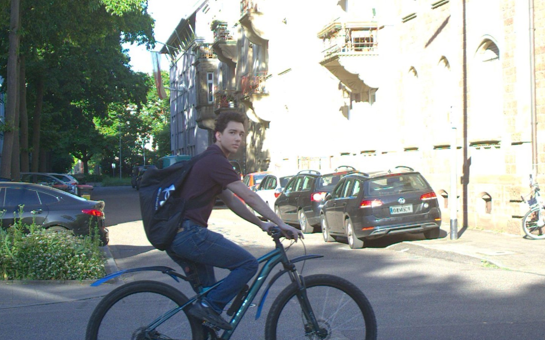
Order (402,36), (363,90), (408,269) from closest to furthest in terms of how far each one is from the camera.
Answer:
(408,269) → (402,36) → (363,90)

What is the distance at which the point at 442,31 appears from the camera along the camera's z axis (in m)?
31.8

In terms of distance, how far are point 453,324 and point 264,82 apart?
53.7 m

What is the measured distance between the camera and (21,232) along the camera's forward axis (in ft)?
62.5

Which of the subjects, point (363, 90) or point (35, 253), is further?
point (363, 90)

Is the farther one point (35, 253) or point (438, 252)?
point (438, 252)

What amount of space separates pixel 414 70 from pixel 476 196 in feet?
23.5

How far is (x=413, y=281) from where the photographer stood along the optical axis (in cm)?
1694

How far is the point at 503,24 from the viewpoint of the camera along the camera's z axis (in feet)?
86.7

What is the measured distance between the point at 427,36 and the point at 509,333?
22870 mm

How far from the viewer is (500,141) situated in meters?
26.5

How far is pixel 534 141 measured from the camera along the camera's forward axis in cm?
2466

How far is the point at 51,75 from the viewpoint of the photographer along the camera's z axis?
72.5m

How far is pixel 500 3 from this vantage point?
87.8 ft

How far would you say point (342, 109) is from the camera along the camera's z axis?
52.1m

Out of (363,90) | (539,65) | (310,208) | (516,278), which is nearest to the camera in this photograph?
(516,278)

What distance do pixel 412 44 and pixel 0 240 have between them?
18418 millimetres

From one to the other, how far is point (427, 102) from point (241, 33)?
36.8m

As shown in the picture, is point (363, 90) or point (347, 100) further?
point (347, 100)

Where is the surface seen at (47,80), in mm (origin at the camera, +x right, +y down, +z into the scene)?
(-12754, -5084, 72821)

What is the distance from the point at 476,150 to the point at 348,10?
15423 millimetres

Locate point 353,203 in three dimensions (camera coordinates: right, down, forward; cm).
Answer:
(159, 66, 2543)

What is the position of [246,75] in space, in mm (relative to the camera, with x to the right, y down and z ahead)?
(-1436, -5080, 69597)
